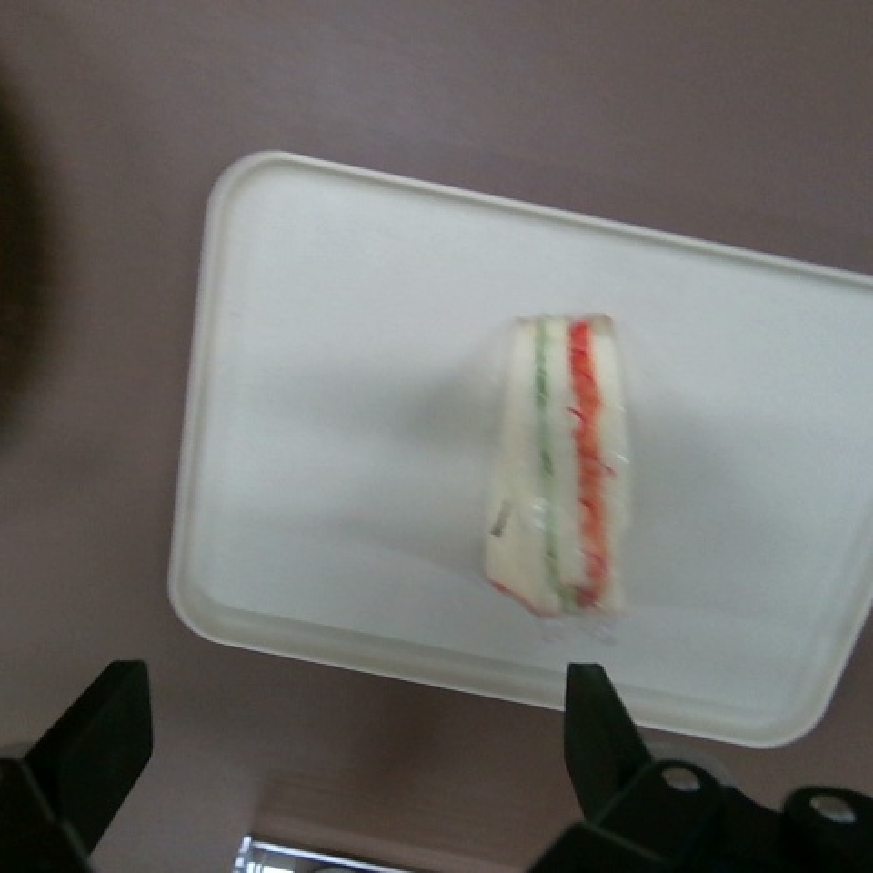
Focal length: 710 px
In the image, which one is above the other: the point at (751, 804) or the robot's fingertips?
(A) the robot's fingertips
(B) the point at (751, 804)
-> (A) the robot's fingertips
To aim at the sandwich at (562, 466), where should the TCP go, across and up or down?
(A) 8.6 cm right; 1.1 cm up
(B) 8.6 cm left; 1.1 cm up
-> (A) 8.6 cm right; 1.1 cm up
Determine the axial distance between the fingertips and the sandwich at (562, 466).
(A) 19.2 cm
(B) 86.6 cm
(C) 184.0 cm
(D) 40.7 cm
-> (A) 19.2 cm
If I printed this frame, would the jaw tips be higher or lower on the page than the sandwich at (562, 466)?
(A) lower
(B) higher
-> (A) lower
